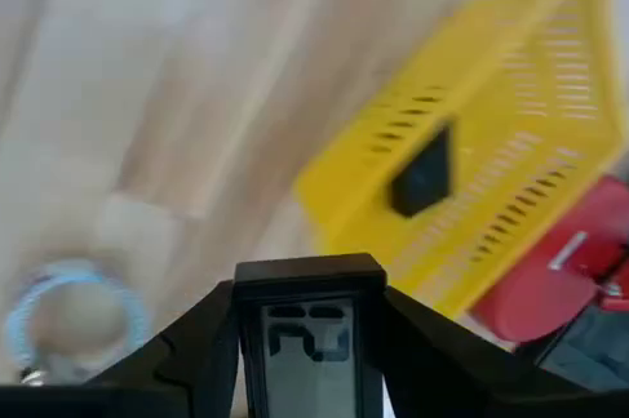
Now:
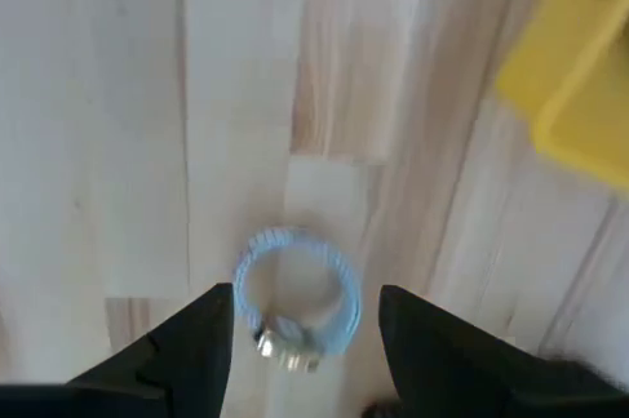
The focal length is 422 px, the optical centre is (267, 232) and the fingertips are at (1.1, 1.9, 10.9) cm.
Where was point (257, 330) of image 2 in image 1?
[29, 365]
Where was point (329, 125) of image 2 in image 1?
[158, 173]
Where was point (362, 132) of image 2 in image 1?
[186, 189]
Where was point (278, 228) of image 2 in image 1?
[75, 263]
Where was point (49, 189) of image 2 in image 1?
out of view
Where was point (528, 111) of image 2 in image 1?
[315, 220]
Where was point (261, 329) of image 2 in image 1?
[34, 364]
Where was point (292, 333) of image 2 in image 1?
[64, 370]
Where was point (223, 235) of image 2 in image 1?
[10, 257]
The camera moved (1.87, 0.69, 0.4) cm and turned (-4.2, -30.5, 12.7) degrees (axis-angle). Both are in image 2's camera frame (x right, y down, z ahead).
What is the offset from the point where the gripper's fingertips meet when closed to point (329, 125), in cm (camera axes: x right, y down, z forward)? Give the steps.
In image 1: (158, 173)
Lens distortion: small
Without the rotation = (158, 173) rotated by (4.2, 30.5, -12.7) degrees = (372, 141)
Parallax in x = 372 - 329 = 43 px
Pixels from centre = 372 - 267 = 105 px
Depth = (focal length * move right - pixels from centre * move ahead) / parallax = (422 * 1.87 - 105 * 0.4) / 43 = (789.14 - 42) / 43 = 747.14 / 43 = 17.4 cm
Right of the camera = (x - centre x) * depth / focal length = (329 - 267) * 17.4 / 422 = 2.6 cm
Down from the camera = (y - centre y) * depth / focal length = (125 - 232) * 17.4 / 422 = -4.4 cm
Offset = (right, down, depth) - fingertips = (2.6, -4.4, 17.4) - (1.1, 1.9, 10.9) = (1.5, -6.3, 6.5) cm
Would the fingertips close on that exact spot? no
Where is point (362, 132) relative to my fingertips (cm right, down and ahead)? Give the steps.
In image 1: (186, 189)
Lens distortion: small
Without the rotation = (186, 189) rotated by (4.2, 30.5, -12.7) degrees = (404, 149)
Parallax in x = 404 - 362 = 42 px
Pixels from centre = 404 - 267 = 137 px
Depth = (focal length * move right - pixels from centre * move ahead) / parallax = (422 * 1.87 - 137 * 0.4) / 42 = (789.14 - 54.8) / 42 = 734.34 / 42 = 17.5 cm
Right of the camera = (x - centre x) * depth / focal length = (362 - 267) * 17.5 / 422 = 3.9 cm
Down from the camera = (y - centre y) * depth / focal length = (132 - 232) * 17.5 / 422 = -4.1 cm
Offset = (right, down, depth) - fingertips = (3.9, -4.1, 17.5) - (1.1, 1.9, 10.9) = (2.8, -6.0, 6.6) cm
Would the fingertips close on that exact spot? no
